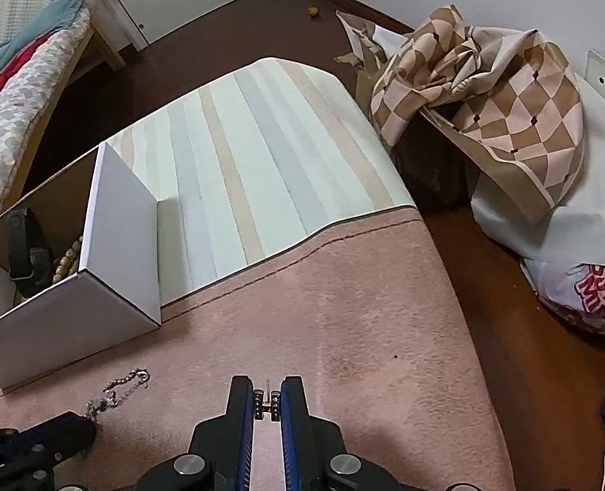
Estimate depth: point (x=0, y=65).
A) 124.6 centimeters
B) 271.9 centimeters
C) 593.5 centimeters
A) 124.6 centimeters
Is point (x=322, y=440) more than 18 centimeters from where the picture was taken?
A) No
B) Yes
A) No
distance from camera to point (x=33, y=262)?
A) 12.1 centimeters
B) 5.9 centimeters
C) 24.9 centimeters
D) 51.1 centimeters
C) 24.9 centimeters
